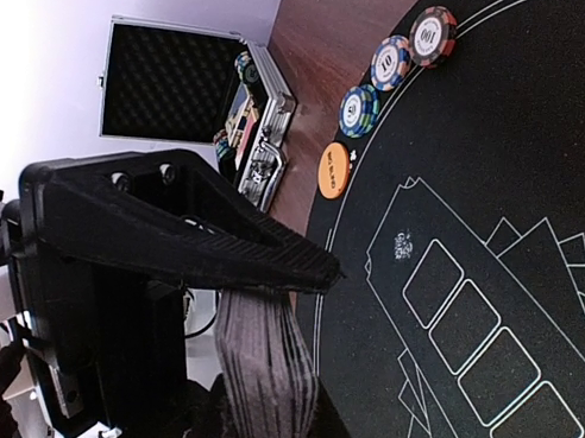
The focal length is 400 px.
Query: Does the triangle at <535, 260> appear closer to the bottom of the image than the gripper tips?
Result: Nope.
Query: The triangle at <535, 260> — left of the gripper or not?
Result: Nope.
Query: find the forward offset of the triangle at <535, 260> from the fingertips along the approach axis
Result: Roughly 6.0 cm ahead of the tips.
